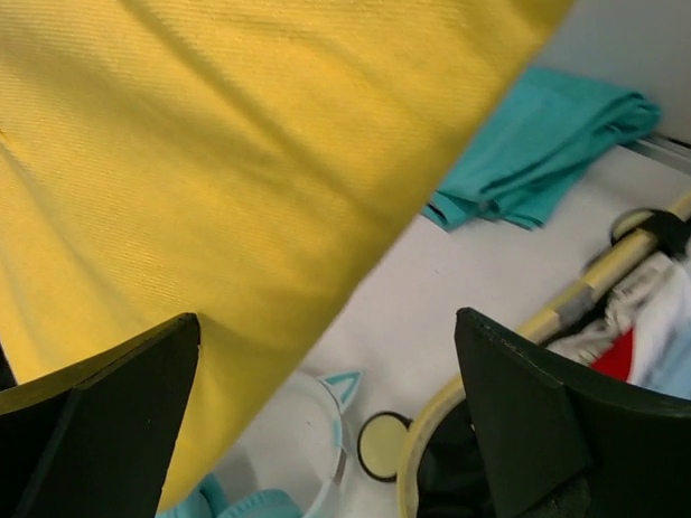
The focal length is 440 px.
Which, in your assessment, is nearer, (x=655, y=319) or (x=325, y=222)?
(x=325, y=222)

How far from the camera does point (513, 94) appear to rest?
0.61m

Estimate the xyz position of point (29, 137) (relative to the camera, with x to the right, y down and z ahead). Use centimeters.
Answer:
(-10.7, -4.1, 14.8)

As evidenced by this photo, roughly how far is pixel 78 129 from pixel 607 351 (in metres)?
0.32

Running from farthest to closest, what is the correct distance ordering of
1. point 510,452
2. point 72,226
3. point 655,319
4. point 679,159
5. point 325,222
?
point 679,159
point 655,319
point 72,226
point 325,222
point 510,452

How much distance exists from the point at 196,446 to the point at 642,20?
0.58m

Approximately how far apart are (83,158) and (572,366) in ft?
0.51

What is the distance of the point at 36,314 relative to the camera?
0.587ft

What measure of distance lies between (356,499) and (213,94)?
0.36 m

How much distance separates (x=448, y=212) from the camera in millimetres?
533

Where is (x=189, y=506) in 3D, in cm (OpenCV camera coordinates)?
(-12.7, 20.3, 35.6)

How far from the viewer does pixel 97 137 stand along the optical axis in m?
0.14

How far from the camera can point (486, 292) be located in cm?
46.5

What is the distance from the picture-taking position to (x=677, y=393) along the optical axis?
264 mm

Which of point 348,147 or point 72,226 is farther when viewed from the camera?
point 72,226

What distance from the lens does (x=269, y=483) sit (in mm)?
414

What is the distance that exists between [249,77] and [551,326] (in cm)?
26.4

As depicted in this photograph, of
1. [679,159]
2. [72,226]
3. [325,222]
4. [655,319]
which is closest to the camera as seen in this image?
[325,222]

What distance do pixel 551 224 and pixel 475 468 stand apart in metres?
0.30

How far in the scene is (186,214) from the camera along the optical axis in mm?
138

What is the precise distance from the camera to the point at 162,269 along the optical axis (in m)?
0.14

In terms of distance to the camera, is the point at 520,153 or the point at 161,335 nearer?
the point at 161,335

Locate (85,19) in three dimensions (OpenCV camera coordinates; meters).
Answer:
(-0.071, -0.066, 0.120)
